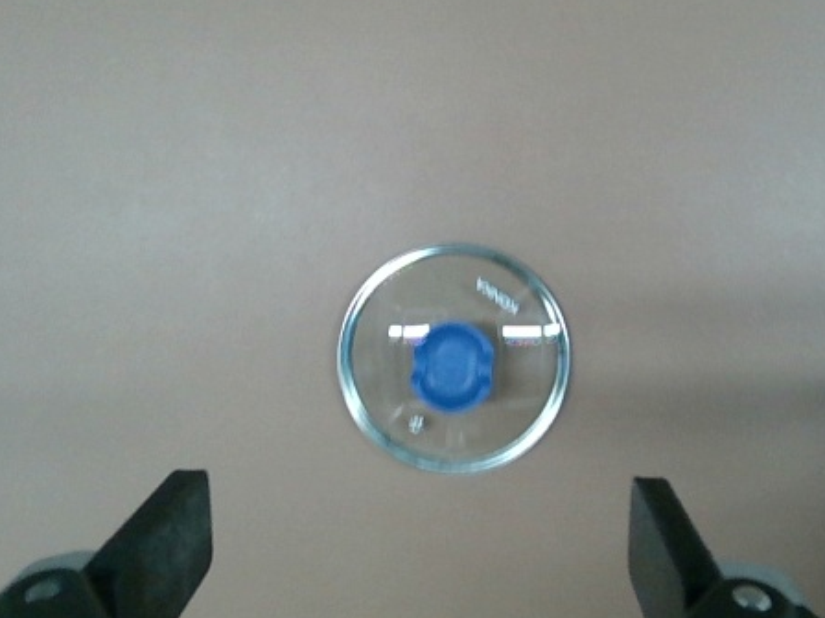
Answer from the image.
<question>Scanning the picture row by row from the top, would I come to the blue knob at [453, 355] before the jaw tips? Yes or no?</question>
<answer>yes</answer>
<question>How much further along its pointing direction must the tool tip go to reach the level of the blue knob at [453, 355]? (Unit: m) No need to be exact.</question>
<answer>approximately 0.31 metres</answer>
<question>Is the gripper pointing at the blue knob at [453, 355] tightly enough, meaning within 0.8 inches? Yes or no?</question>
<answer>no</answer>
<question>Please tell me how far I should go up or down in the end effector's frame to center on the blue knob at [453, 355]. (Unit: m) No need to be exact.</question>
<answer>0.04 metres down</answer>
